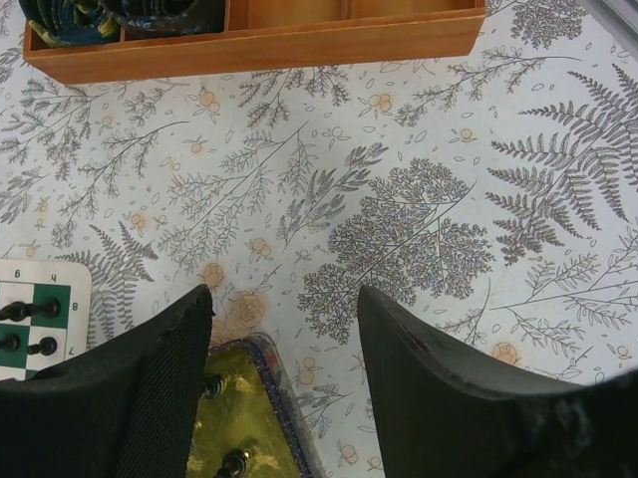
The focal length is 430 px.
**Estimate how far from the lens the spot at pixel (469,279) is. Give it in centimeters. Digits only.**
31.4

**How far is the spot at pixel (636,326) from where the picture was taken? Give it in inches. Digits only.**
11.7

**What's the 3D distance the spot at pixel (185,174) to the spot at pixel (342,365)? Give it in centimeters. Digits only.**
19.7

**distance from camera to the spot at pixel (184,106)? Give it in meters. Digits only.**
0.356

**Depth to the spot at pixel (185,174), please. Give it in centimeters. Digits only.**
35.0

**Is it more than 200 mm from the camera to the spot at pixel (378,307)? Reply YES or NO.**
NO

